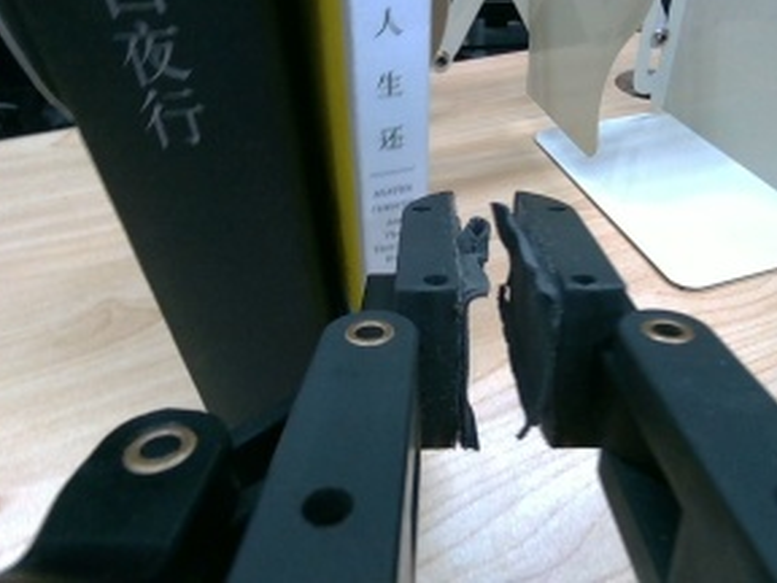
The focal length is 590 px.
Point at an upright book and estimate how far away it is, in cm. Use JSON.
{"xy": [209, 165], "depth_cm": 11.1}
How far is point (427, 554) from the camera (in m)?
0.151
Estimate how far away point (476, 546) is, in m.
0.152
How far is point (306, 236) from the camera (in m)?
0.128
